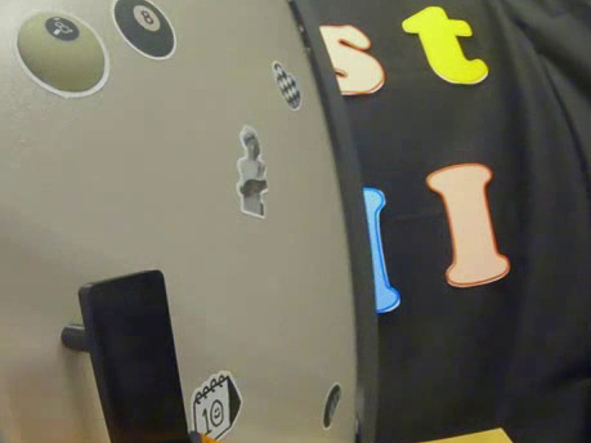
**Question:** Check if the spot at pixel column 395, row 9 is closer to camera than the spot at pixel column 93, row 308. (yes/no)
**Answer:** no

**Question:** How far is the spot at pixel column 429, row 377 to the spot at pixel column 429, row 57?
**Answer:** 89.2 cm

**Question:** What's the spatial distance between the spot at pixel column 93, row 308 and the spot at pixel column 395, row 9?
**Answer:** 120.1 cm

